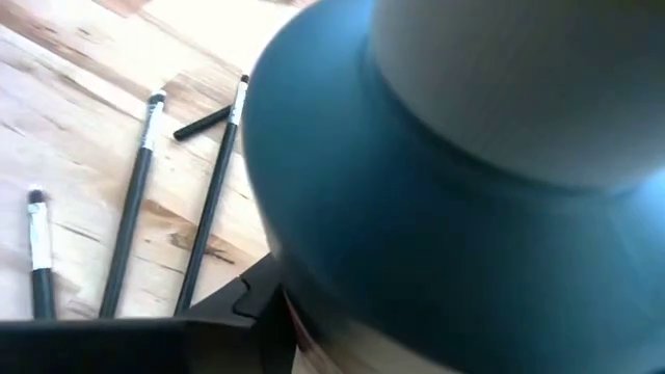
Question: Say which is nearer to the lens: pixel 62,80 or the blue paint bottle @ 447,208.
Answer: the blue paint bottle @ 447,208

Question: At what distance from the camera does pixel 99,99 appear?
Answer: about 0.185 m

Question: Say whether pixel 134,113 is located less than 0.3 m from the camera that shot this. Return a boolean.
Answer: true

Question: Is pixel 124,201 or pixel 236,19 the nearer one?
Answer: pixel 124,201

